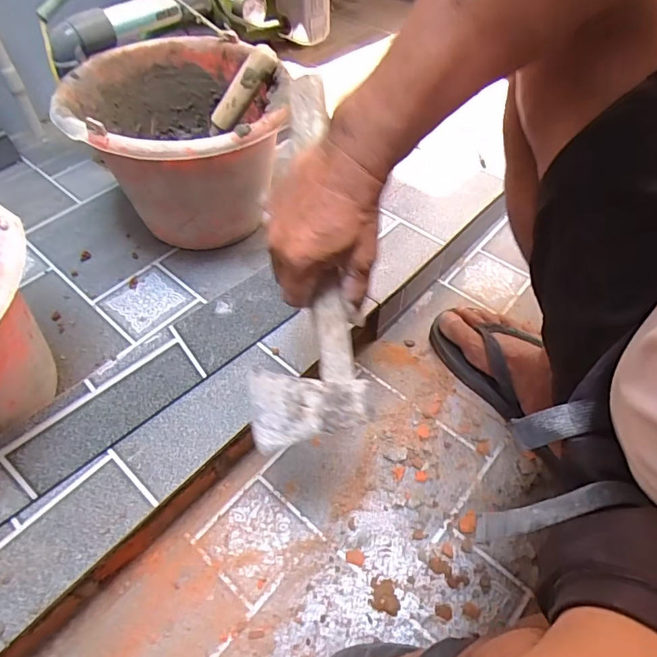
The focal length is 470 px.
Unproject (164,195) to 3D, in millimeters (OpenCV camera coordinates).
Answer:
(-203, -163, 583)

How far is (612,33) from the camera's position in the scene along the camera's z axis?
328mm

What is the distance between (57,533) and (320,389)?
296 mm

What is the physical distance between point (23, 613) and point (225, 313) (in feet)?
1.107

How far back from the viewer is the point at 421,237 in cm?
69.6

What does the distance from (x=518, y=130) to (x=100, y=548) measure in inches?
20.86

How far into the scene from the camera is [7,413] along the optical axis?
455 mm

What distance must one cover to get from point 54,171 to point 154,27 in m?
0.291

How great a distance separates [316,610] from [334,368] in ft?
0.869

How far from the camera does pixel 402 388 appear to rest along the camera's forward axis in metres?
0.632

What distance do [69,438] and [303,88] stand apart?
40.8 centimetres

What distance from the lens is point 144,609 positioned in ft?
1.586

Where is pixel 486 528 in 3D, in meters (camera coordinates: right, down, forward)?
(0.115, 0.146, 0.344)

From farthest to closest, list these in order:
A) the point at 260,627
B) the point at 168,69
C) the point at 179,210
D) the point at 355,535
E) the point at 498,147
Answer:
the point at 498,147 → the point at 168,69 → the point at 179,210 → the point at 355,535 → the point at 260,627

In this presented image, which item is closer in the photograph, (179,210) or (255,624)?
(255,624)

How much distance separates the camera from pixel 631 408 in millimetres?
270

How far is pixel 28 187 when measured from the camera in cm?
78.3

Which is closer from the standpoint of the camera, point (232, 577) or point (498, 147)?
point (232, 577)

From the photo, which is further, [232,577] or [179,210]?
[179,210]

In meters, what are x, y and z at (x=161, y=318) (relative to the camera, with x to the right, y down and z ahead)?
(-0.216, -0.013, 0.612)

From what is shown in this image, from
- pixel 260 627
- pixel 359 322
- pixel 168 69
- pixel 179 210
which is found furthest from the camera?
pixel 168 69

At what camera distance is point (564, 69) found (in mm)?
349

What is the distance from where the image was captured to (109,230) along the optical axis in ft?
2.344
